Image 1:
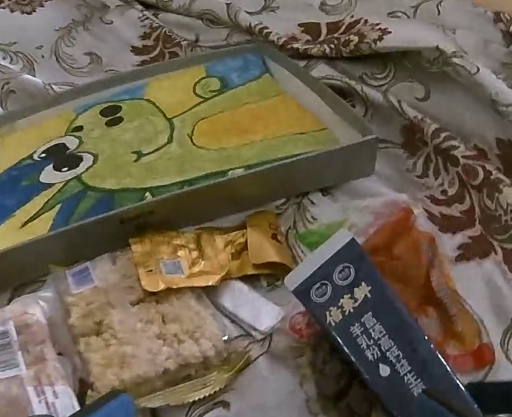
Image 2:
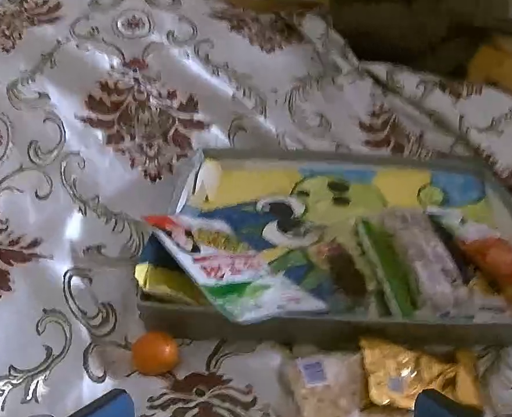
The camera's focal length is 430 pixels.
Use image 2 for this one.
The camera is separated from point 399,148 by 574 millimetres.
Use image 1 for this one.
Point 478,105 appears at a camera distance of 345 millimetres.
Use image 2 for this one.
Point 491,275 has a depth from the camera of 339 millimetres.
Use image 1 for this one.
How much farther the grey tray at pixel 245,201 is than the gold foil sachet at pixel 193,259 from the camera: 44 millimetres.
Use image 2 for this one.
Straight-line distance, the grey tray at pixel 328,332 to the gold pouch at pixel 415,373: 67 millimetres.
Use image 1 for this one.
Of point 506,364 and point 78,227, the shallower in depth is point 506,364.
